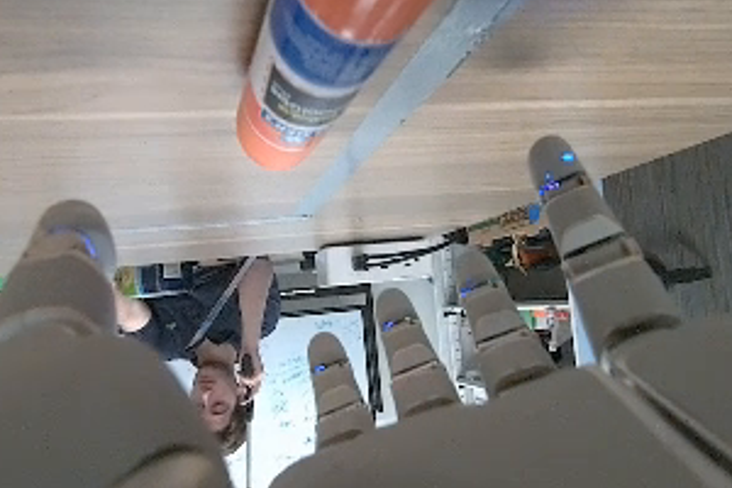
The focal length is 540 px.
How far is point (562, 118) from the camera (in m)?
0.25
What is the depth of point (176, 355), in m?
1.76
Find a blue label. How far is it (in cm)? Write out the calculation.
Pixel: (333, 62)
Endpoints: (273, 5), (367, 75)
Apparent size = √((367 - 273)² + (75 - 5)²) = 117 px
Real size ≈ 2.2 cm
Distance from the camera = focal length × real size / apparent size = 540 × 2.2 / 117 = 10.2 cm
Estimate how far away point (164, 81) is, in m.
0.17
